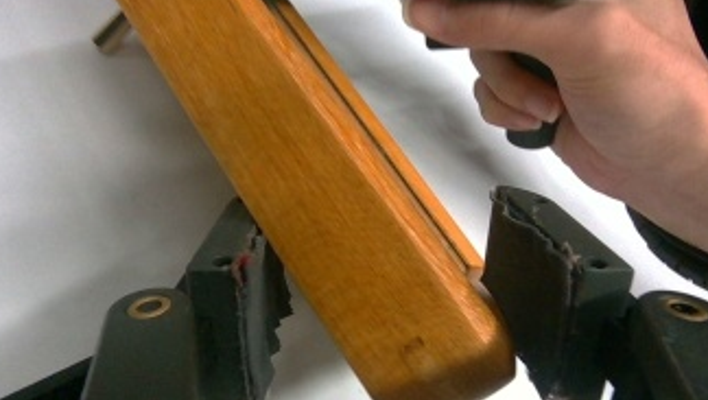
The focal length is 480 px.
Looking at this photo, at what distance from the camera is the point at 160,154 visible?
156mm

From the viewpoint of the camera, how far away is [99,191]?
139 millimetres

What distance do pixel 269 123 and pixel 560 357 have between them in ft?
0.206

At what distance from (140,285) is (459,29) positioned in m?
0.127

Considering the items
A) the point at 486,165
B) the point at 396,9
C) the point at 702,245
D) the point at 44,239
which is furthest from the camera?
the point at 396,9

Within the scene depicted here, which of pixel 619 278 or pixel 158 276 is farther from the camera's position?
pixel 158 276

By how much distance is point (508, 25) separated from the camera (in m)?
0.157

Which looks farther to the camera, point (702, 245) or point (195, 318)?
point (702, 245)

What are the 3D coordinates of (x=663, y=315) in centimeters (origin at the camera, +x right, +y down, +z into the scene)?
(4.3, 1.6, 6.7)

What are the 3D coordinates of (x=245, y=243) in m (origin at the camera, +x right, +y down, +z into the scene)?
(-0.018, 0.007, 0.079)

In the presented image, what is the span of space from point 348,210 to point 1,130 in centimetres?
11.6

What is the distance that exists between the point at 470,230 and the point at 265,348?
0.150 m

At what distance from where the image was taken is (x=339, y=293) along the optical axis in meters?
0.081

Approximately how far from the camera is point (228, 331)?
0.239 feet

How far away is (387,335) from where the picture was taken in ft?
0.264

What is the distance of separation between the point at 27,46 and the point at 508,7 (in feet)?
0.515

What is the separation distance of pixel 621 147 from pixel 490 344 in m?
0.127

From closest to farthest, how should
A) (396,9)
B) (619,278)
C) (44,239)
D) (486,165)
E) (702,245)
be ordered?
(619,278) < (44,239) < (702,245) < (486,165) < (396,9)

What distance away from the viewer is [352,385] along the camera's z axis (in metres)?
0.147

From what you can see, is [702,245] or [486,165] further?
[486,165]

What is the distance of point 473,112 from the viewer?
280mm

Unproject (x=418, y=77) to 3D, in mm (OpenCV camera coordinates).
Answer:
(36, -68, 268)

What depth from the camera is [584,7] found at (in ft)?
0.492
